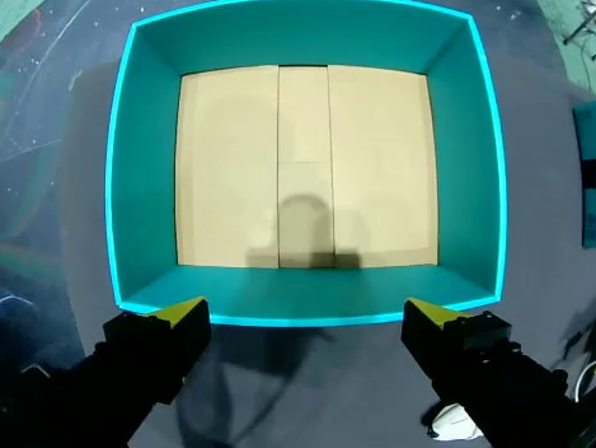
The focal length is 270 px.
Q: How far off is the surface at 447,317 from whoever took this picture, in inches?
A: 3.1 inches
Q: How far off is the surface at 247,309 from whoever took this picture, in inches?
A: 8.7 inches
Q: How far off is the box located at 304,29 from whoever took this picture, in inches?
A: 9.4 inches
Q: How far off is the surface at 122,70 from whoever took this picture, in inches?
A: 7.7 inches
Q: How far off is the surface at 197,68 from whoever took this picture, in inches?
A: 12.0 inches
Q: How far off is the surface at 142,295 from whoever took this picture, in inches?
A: 9.1 inches
